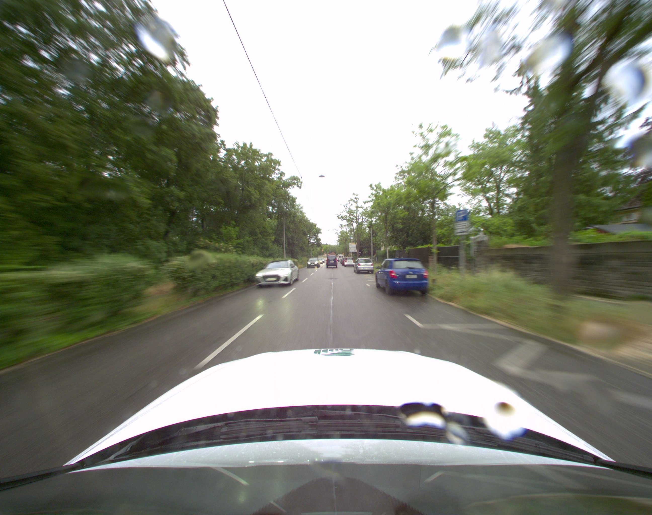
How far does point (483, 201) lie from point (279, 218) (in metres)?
40.5

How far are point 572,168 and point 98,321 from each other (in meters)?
11.1

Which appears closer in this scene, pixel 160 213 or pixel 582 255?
pixel 582 255

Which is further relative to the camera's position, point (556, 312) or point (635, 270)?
point (635, 270)

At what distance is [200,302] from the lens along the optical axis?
9086mm

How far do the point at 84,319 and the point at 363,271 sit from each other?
63.9ft

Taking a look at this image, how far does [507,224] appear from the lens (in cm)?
1822

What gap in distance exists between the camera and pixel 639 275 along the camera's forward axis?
653 centimetres

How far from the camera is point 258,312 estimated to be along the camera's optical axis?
22.4ft

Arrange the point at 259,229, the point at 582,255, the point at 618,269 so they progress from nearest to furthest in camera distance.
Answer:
the point at 618,269 < the point at 582,255 < the point at 259,229

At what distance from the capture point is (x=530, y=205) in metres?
19.2

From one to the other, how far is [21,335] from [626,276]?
13.9m

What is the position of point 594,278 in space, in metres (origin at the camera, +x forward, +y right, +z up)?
(7.67, 8.29, -0.70)

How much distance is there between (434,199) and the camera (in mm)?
11972

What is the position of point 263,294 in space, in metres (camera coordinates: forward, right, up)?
(10.37, -2.84, -1.63)

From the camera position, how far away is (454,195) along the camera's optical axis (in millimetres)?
11598

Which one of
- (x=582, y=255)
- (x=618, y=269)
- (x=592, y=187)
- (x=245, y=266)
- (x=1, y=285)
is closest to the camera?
(x=1, y=285)

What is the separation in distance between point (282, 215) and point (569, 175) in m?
54.9

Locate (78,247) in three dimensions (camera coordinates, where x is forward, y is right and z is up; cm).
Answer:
(1324, -1367, 47)

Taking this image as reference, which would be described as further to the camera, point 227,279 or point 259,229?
point 259,229

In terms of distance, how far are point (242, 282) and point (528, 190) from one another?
946 inches

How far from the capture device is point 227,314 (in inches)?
268

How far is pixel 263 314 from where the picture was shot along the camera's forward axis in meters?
6.60
